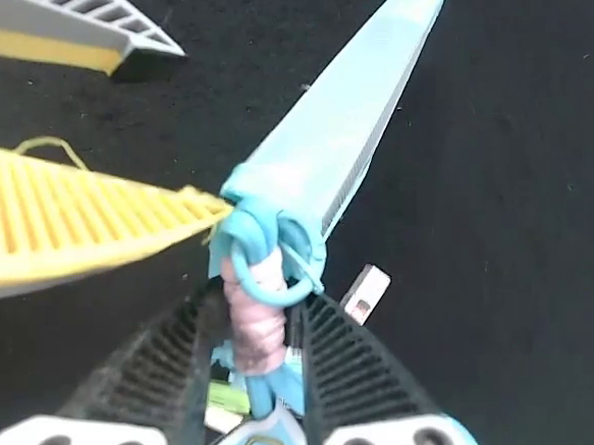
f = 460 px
(1) So how far away from us is the point at <413, 369> in this picture?
Solution: 34.5 cm
(2) So how far away from us is the point at <79, 318> in this picture?
Solution: 28.8 cm
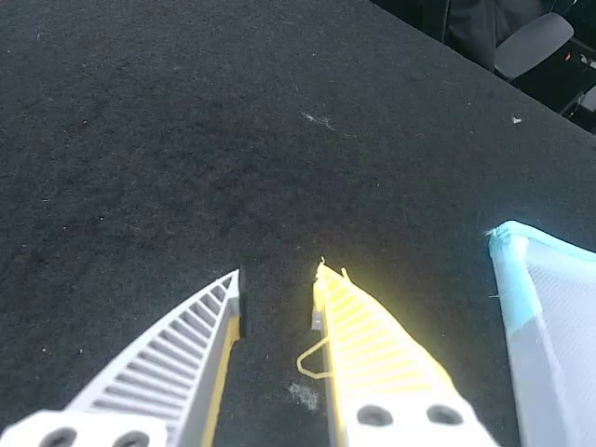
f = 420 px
(3) So how far away from us is the point at <260, 322> in this picture?
Solution: 21.0 cm
(4) So how far away from us is the point at <298, 192> in this picture?
Solution: 26.6 cm
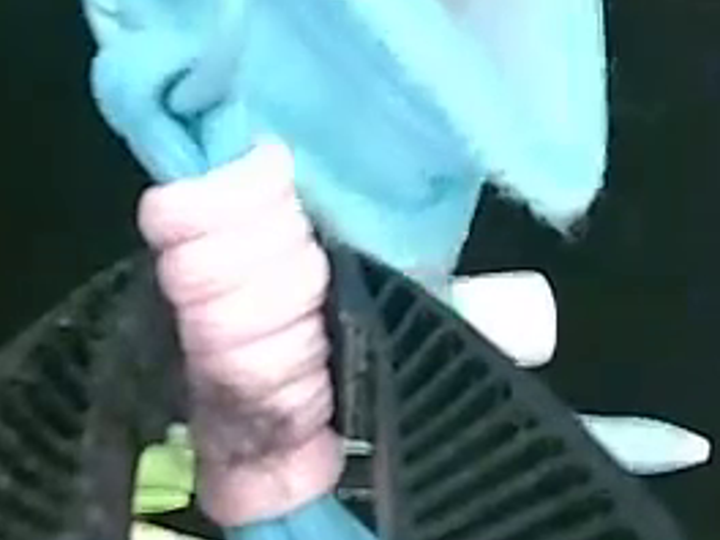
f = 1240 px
(5) So how far away from us is the point at <557, 255> in this picture?
Solution: 30.7 cm
(6) So how far away from us is the point at <383, 285> in this picture?
Solution: 12.2 cm
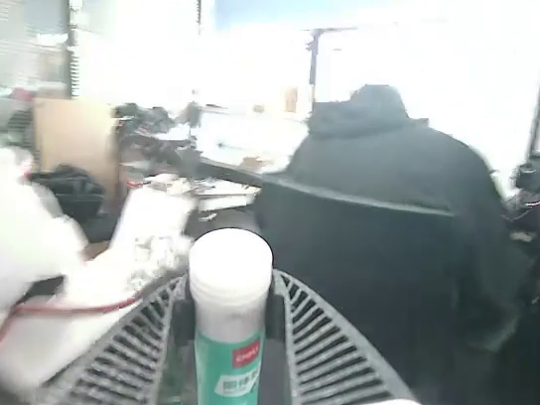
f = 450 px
(7) So how far away from us is the point at <202, 121> in this picture?
Solution: 293.9 cm
(8) So how far away from us is the point at <472, 322> in this picture?
Solution: 95.4 cm
